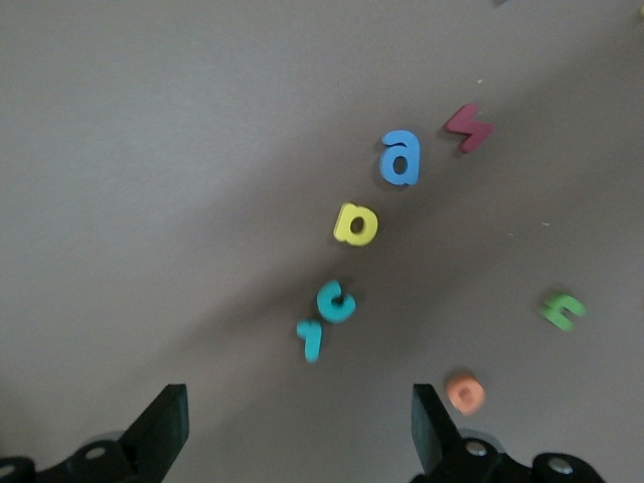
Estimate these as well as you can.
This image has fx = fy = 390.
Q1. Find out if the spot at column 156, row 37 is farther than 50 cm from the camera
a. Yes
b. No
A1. b. No

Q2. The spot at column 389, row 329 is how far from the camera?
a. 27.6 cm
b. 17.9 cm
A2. a. 27.6 cm

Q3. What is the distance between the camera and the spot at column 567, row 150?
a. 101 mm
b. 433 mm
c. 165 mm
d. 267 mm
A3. d. 267 mm

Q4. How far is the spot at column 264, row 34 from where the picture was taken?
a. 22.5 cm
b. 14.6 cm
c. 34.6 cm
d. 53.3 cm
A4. a. 22.5 cm

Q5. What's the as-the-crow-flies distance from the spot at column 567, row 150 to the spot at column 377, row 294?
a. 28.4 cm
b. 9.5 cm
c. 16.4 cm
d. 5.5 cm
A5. c. 16.4 cm

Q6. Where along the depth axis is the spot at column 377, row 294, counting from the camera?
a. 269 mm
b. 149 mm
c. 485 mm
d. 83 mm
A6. a. 269 mm

